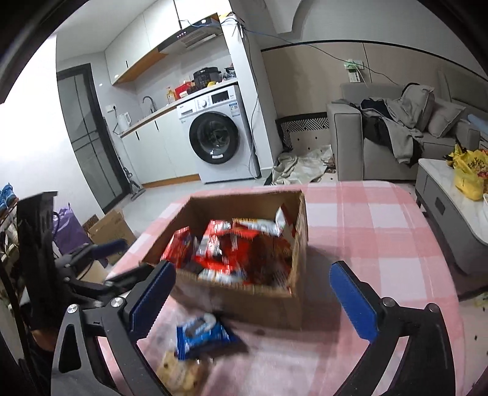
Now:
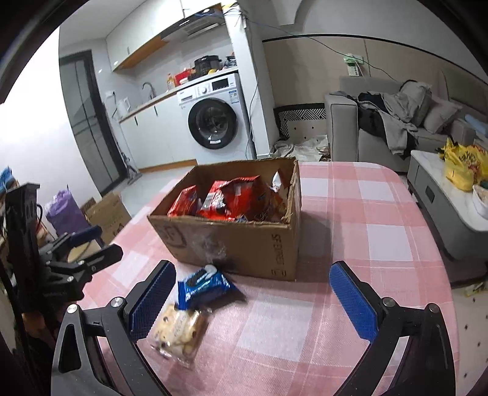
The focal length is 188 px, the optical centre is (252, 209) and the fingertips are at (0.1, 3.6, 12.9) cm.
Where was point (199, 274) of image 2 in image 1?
[198, 323]
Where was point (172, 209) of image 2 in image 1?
[165, 256]
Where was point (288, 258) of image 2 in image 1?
[292, 317]
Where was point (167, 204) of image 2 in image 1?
[160, 247]
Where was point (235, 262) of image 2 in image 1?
[236, 312]
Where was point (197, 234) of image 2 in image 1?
[192, 288]
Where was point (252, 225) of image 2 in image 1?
[251, 292]
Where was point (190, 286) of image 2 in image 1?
[189, 336]
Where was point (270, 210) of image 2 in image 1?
[272, 261]
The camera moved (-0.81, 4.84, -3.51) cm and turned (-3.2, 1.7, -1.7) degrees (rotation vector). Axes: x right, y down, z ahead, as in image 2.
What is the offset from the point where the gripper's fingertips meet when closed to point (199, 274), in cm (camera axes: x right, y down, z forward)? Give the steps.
Match in image 1: (198, 323)
Lens distortion: too large to triangulate
Estimated depth ~ 25.7 cm
Right of the camera ~ -7.8 cm
Down from the camera ~ 9.6 cm
From the fingertips = (right, down, depth) - fingertips = (-7.8, 9.6, 25.7) - (0.1, 3.6, 12.9) = (-7.9, 6.0, 12.8) cm
Between the fingers? no
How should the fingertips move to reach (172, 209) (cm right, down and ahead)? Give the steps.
Match in image 1: (165, 256)
Lens distortion: too large to triangulate
Estimated depth ~ 27.6 cm
Right of the camera ~ -12.6 cm
Down from the camera ~ 0.1 cm
From the fingertips = (right, down, depth) - fingertips = (-12.6, 0.1, 27.6) - (0.1, 3.6, 12.9) = (-12.7, -3.5, 14.7) cm
Between the fingers? no
